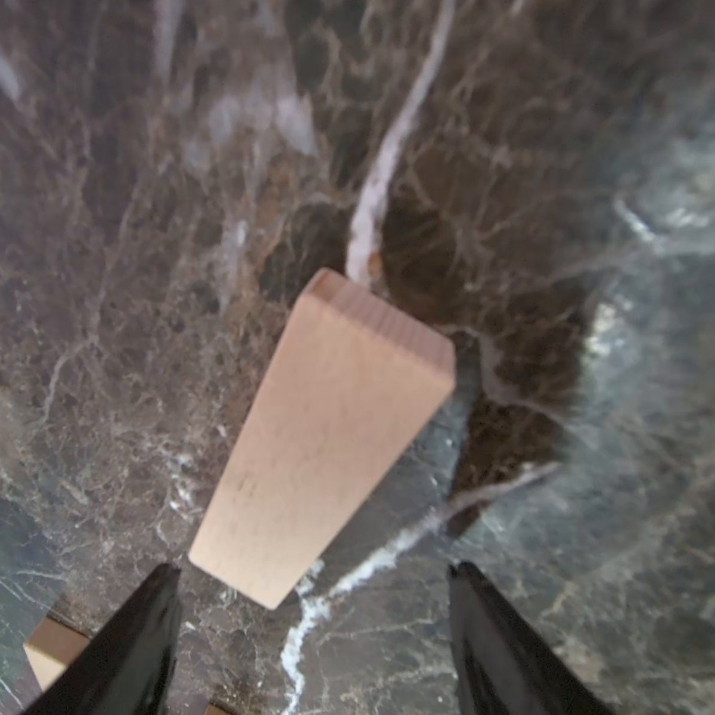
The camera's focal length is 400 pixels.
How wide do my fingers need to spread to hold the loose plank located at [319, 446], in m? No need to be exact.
~0.03 m.

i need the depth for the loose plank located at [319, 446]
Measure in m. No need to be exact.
~0.08 m.

